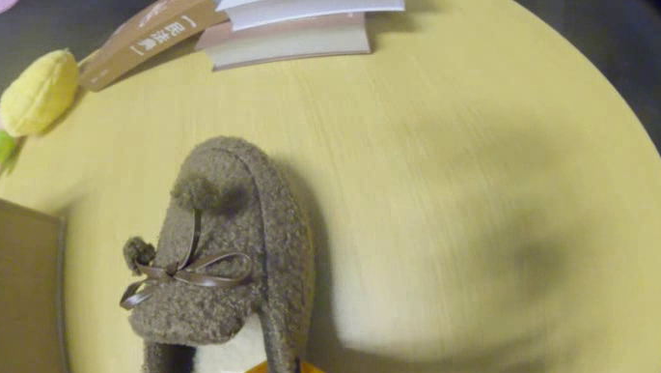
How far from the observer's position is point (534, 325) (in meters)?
0.147

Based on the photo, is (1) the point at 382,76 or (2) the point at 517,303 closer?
(2) the point at 517,303

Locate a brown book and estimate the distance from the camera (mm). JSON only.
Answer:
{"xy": [152, 29], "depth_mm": 289}

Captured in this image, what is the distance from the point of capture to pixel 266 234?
141 mm

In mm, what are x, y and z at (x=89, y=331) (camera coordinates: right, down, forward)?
(-223, 144, 200)

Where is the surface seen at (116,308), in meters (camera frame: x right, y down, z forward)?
(-0.183, 0.112, 0.207)

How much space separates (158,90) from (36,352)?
36.1 cm

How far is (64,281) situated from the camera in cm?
23.1

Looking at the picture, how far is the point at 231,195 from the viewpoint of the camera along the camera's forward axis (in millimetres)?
152

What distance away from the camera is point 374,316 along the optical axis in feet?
0.555

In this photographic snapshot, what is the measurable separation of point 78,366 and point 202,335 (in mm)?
242

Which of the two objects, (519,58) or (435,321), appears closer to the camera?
(435,321)

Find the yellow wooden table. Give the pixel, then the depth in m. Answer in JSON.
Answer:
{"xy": [485, 174], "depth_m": 0.202}

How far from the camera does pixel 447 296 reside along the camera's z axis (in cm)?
16.7

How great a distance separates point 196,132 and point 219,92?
56 mm

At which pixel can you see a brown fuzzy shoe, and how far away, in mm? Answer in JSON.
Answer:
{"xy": [225, 271], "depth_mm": 125}

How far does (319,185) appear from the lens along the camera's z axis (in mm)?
219

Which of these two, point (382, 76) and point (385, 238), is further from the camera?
point (382, 76)

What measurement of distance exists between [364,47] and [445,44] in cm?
8.5

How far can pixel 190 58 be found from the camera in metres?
0.352
